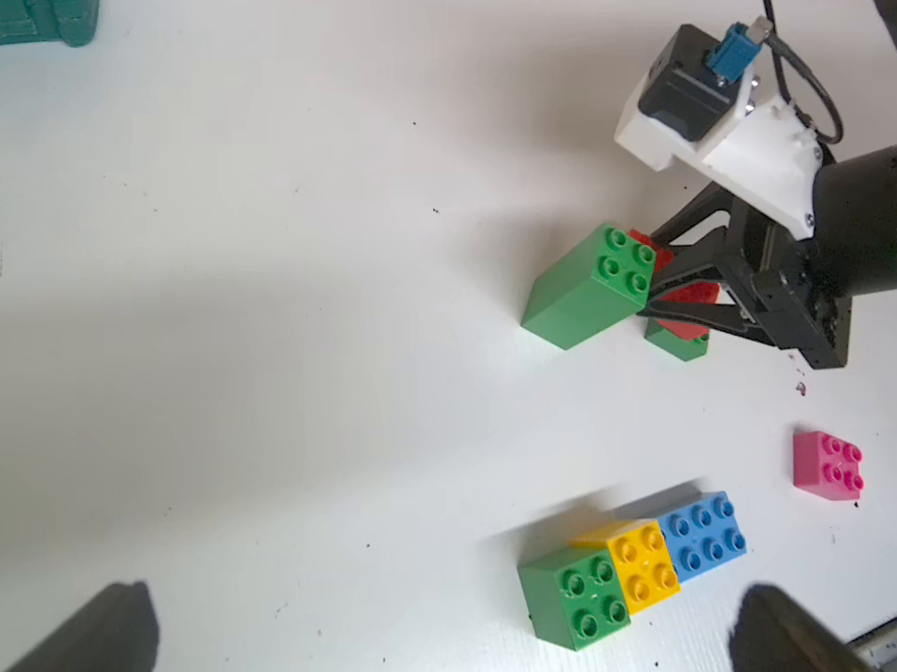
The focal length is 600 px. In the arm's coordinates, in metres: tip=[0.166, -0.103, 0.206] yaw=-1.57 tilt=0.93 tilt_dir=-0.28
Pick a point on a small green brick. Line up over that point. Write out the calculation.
Small green brick: pixel (687, 352)
Going straight down, the gripper lands at: (292, 577)
Gap right in the image ≈ 0.225 m
Gap up in the image ≈ 0.116 m
Image right, in the arm's axes = (cos(yaw), sin(yaw)) = (cos(-1.57), sin(-1.57)) = (0.001, -1.000)
Image up, in the arm's axes = (-sin(yaw), cos(yaw)) = (1.000, 0.001)
Move = gap right · image right + gap up · image up = 0.225 · (0.001, -1.000) + 0.116 · (1.000, 0.001) = (0.116, -0.225) m
Target = tip + move = (0.166, -0.103) + (0.116, -0.225) = (0.282, -0.328) m
Length of the move = √(0.116² + (-0.225)²) = 0.253 m
Lined up before moving (within 0.02 m)? 0.253 ≥ 0.02, so no
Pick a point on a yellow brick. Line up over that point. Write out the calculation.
Yellow brick: pixel (639, 552)
Going straight down, the gripper lands at: (292, 577)
Gap right in the image ≈ 0.152 m
Gap up in the image ≈ 0.010 m
Image right, in the arm's axes = (cos(yaw), sin(yaw)) = (cos(-1.57), sin(-1.57)) = (0.001, -1.000)
Image up, in the arm's axes = (-sin(yaw), cos(yaw)) = (1.000, 0.001)
Move = gap right · image right + gap up · image up = 0.152 · (0.001, -1.000) + 0.010 · (1.000, 0.001) = (0.010, -0.152) m
Target = tip + move = (0.166, -0.103) + (0.010, -0.152) = (0.176, -0.255) m
Length of the move = √(0.010² + (-0.152)²) = 0.152 m
Lined up before moving (within 0.02 m)? 0.152 ≥ 0.02, so no
